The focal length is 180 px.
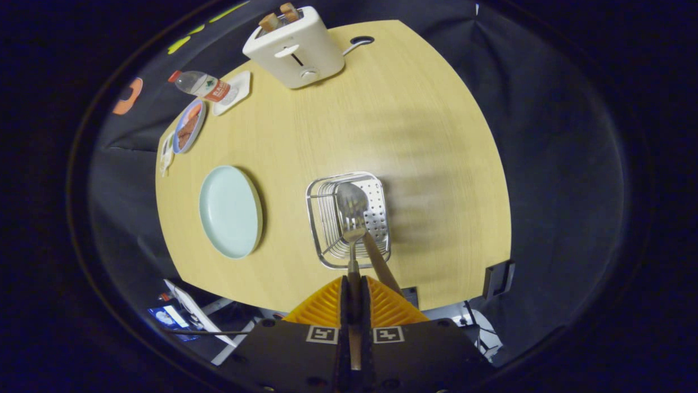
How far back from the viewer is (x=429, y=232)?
9.73 inches

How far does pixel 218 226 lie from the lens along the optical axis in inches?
12.94

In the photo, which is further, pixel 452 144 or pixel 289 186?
pixel 289 186

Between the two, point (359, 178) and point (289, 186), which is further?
point (289, 186)

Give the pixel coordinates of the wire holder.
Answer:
[324, 219]

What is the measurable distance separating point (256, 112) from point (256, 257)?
346mm

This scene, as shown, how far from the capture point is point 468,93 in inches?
8.73

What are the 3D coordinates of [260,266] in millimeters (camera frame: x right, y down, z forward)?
(-182, 161, 310)

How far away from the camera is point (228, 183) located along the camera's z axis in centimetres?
31.7

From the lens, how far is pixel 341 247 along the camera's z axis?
0.913 feet

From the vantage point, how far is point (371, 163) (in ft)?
0.88

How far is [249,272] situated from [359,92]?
0.46m

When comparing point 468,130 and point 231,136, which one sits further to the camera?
point 231,136

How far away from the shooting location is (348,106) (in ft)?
0.90

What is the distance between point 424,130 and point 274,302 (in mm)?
480

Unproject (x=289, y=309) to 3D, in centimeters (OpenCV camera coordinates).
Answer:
(-13.4, 27.9, 30.2)

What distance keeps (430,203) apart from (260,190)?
11.43 inches

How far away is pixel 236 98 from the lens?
12.57 inches
